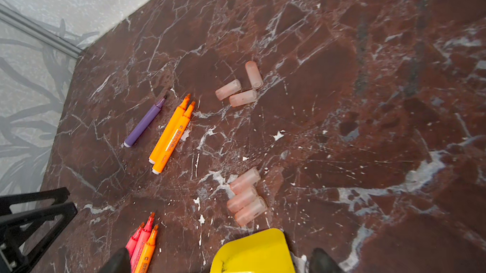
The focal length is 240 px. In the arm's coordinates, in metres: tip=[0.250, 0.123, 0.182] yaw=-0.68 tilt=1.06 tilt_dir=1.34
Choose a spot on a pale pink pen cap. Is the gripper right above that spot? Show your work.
Pale pink pen cap: pixel (248, 195)
Where the gripper would land: (330, 247)
Offset right in the picture ≈ -0.076 m
Offset up in the picture ≈ 0.050 m
Picture right, in the arm's axes = (cos(yaw), sin(yaw)) = (cos(-0.68), sin(-0.68)) = (0.778, -0.629)
Picture up, in the arm's axes = (-sin(yaw), cos(yaw)) = (0.629, 0.778)
Move = offset right · picture right + offset up · picture up = -0.076 · (0.778, -0.629) + 0.050 · (0.629, 0.778) = (-0.028, 0.087) m
New position = tip + move = (0.250, 0.123) + (-0.028, 0.087) = (0.222, 0.210) m
Distance to move = √((-0.028)² + 0.087²) = 0.091 m
Lined up (within 0.02 m)? 0.091 ≥ 0.02, so no
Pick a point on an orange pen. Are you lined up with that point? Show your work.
Orange pen: pixel (155, 156)
Where the gripper would land: (330, 247)
Offset right in the picture ≈ -0.242 m
Offset up in the picture ≈ 0.124 m
Picture right, in the arm's axes = (cos(yaw), sin(yaw)) = (cos(-0.68), sin(-0.68)) = (0.778, -0.629)
Picture up, in the arm's axes = (-sin(yaw), cos(yaw)) = (0.629, 0.778)
Move = offset right · picture right + offset up · picture up = -0.242 · (0.778, -0.629) + 0.124 · (0.629, 0.778) = (-0.110, 0.249) m
New position = tip + move = (0.250, 0.123) + (-0.110, 0.249) = (0.140, 0.372) m
Distance to move = √((-0.110)² + 0.249²) = 0.272 m
Lined up (within 0.02 m)? 0.272 ≥ 0.02, so no
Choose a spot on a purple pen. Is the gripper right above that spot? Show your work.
Purple pen: pixel (158, 105)
Where the gripper would land: (330, 247)
Offset right in the picture ≈ -0.249 m
Offset up in the picture ≈ 0.214 m
Picture right, in the arm's axes = (cos(yaw), sin(yaw)) = (cos(-0.68), sin(-0.68)) = (0.778, -0.629)
Picture up, in the arm's axes = (-sin(yaw), cos(yaw)) = (0.629, 0.778)
Move = offset right · picture right + offset up · picture up = -0.249 · (0.778, -0.629) + 0.214 · (0.629, 0.778) = (-0.059, 0.323) m
New position = tip + move = (0.250, 0.123) + (-0.059, 0.323) = (0.191, 0.446) m
Distance to move = √((-0.059)² + 0.323²) = 0.328 m
Lined up (within 0.02 m)? 0.328 ≥ 0.02, so no
